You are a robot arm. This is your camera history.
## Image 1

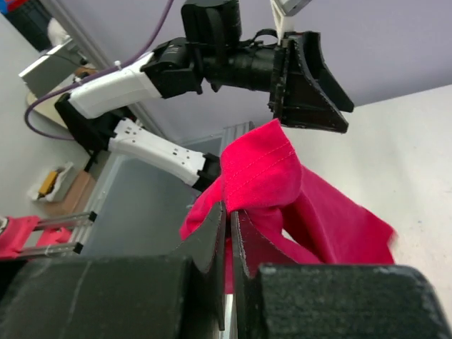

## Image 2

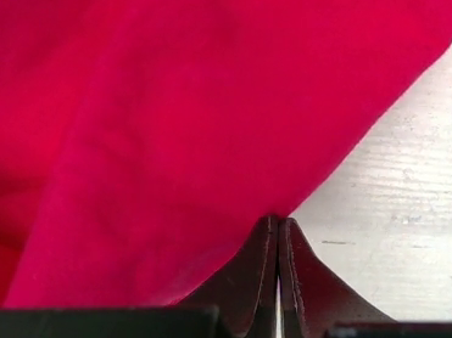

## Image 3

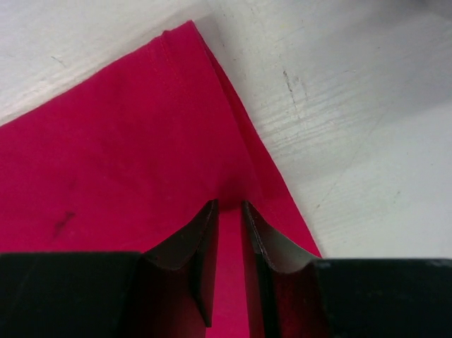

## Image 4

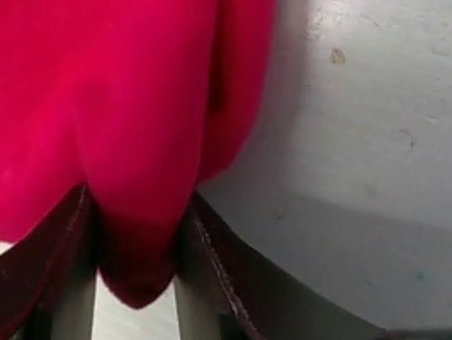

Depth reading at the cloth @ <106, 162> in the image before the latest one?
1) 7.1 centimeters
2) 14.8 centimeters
2
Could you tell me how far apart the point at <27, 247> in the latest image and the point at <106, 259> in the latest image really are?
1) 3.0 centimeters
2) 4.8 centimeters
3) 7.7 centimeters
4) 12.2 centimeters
2
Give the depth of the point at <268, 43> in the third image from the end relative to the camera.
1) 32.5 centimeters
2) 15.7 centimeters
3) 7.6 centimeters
2
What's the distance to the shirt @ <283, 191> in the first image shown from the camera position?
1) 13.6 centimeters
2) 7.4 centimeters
1
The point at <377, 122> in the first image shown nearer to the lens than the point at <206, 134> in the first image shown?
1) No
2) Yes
2
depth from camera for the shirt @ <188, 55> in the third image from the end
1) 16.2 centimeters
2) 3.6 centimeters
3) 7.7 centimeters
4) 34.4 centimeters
1
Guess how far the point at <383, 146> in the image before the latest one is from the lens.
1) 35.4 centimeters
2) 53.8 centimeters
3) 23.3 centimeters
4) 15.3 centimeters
4
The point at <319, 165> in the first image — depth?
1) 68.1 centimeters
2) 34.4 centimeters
1
